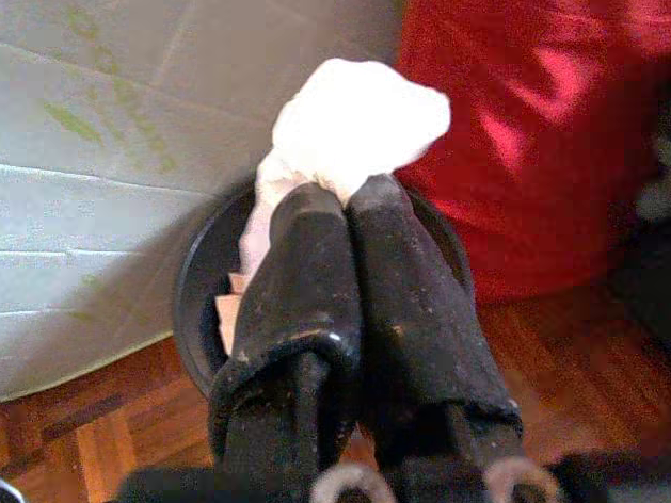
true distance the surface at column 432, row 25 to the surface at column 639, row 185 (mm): 358
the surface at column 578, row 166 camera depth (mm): 448
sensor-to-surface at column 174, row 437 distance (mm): 592
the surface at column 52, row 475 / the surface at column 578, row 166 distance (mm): 768
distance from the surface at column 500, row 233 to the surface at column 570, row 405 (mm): 272
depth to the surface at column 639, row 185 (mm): 507
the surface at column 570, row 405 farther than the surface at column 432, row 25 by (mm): 265
